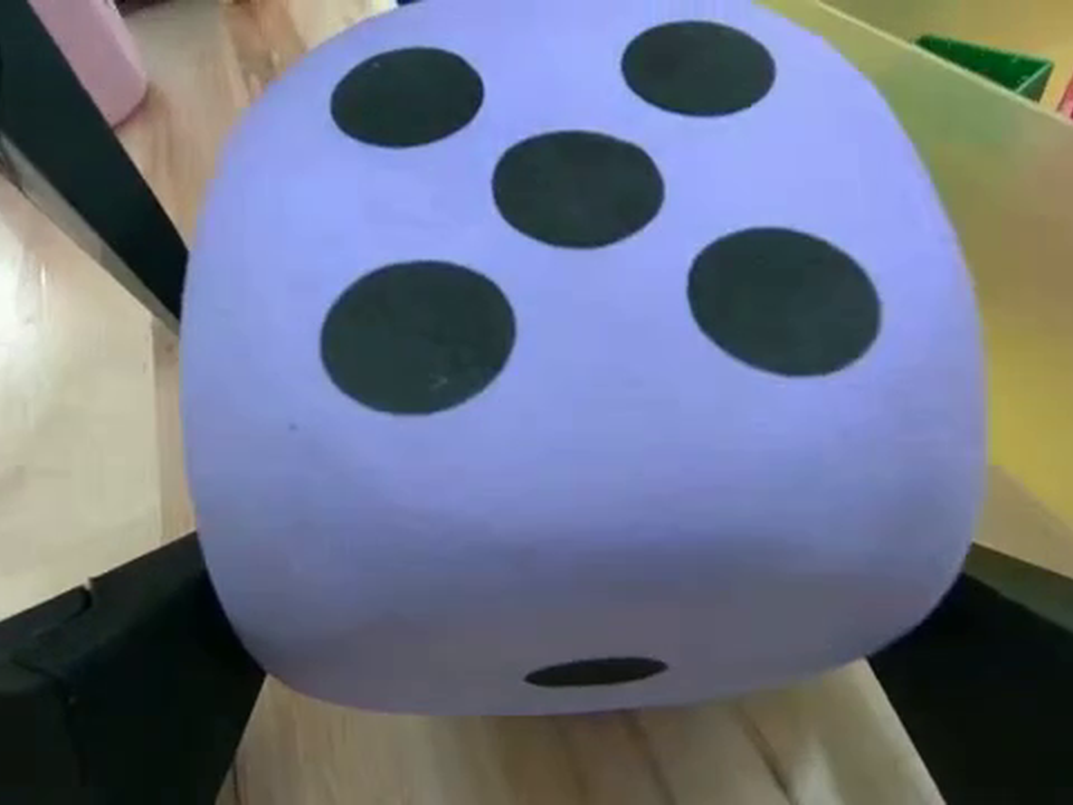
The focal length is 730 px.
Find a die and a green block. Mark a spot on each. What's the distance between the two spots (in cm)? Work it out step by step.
Die: at (582, 345), depth: about 6.0 cm
Green block: at (1020, 70), depth: about 16.4 cm
Gap in the image plane: about 13.2 cm
Depth gap = 16.4 - 6.0 = 10.4 cm
Straight-line distance = sqrt(gap in the image plane^2 + depth gap^2) = sqrt(13.2^2 + 10.4^2) = 16.8 cm
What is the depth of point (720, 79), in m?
0.072
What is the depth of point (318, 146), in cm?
7.1
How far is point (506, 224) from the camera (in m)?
0.065
